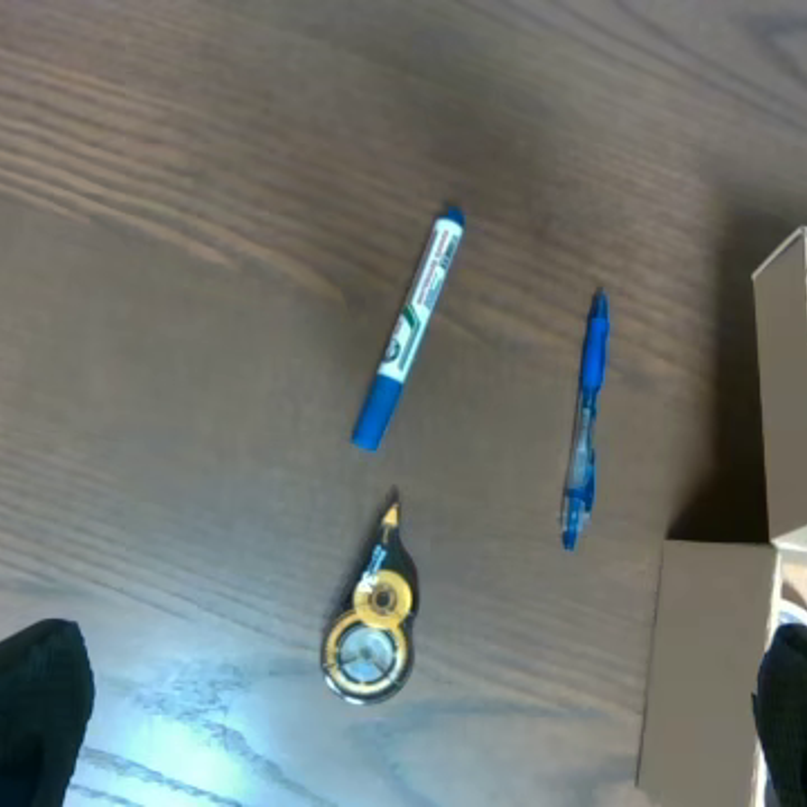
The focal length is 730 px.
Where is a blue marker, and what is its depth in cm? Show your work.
Pixel: (375, 415)
Edges: (363, 446), (456, 208)
Size in the image = sqrt((456 - 363)^2 + (446 - 208)^2) = 256 px
True size ≈ 14.0 cm
Depth = focal length * true size / size in the image = 730 * 14.0 / 256 = 39.9 cm
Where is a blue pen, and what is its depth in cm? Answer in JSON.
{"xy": [579, 496], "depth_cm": 39.5}
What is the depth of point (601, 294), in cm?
41.5
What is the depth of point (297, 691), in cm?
36.4
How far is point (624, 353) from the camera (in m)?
0.414
